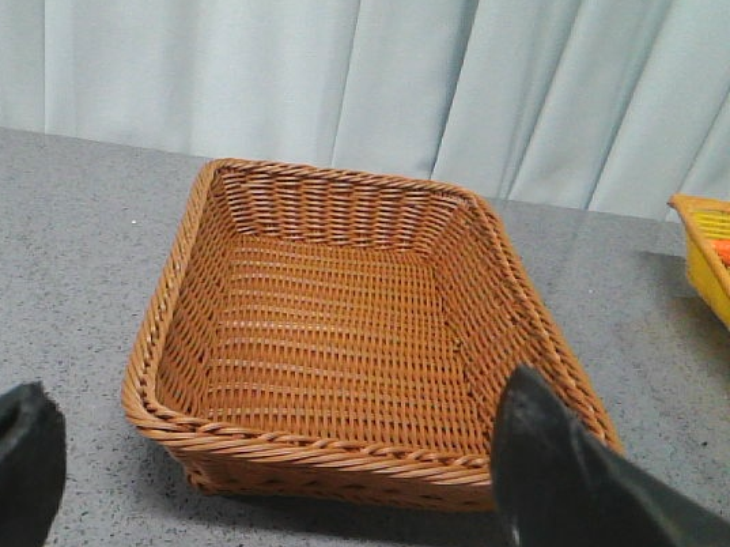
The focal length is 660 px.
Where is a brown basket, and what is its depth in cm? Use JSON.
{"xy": [341, 320], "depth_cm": 48.6}
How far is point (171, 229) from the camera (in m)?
0.593
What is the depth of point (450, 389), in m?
0.434
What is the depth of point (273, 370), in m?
0.425
